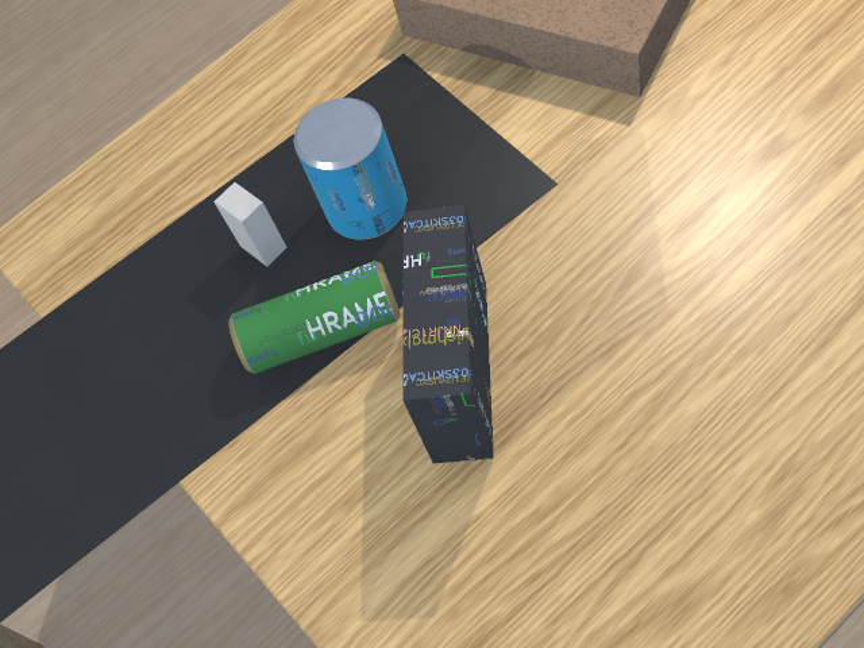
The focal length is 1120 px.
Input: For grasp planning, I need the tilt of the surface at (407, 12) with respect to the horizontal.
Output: 90 degrees
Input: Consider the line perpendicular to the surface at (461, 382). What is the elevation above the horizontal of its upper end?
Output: 90 degrees
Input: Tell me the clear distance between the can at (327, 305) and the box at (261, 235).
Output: 5.9 cm
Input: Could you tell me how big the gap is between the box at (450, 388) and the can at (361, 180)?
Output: 7.2 cm
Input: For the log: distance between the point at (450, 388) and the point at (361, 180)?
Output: 22.8 cm
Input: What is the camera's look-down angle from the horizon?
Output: 59 degrees
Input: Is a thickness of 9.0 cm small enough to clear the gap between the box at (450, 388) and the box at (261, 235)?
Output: Yes
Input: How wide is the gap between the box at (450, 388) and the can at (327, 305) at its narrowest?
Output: 2.2 cm
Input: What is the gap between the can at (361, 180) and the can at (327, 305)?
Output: 4.6 cm
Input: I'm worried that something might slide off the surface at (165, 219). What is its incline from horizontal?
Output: 1 degree
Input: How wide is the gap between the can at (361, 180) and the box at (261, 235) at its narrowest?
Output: 4.3 cm
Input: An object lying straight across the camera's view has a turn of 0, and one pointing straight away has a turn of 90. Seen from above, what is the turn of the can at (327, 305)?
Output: 18 degrees
